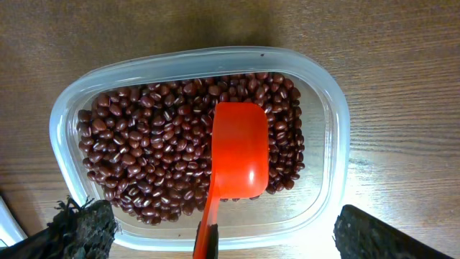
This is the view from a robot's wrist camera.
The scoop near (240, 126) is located 0.047 m from the end effector's fingertips.
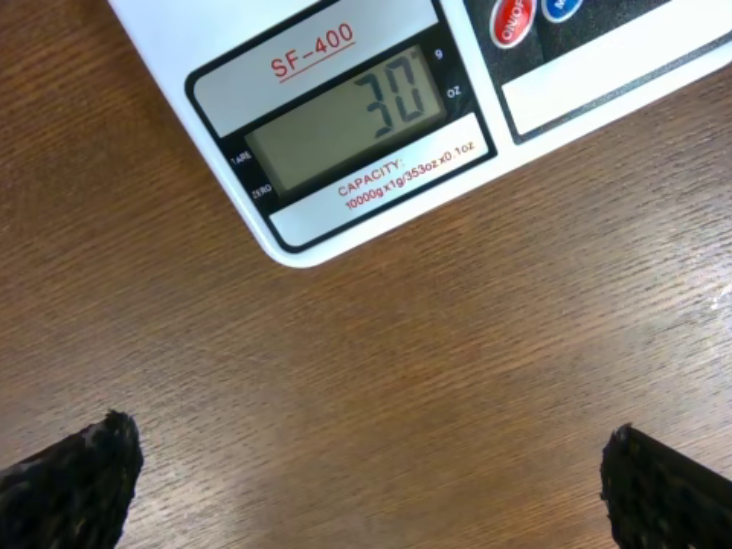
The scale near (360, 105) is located 0.088 m from the end effector's fingertips.
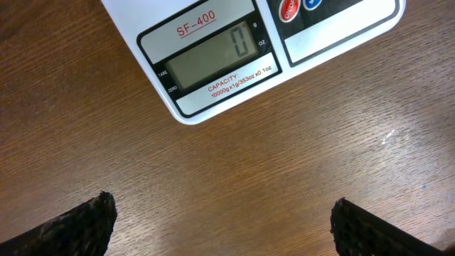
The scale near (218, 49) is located 0.088 m from the end effector's fingertips.
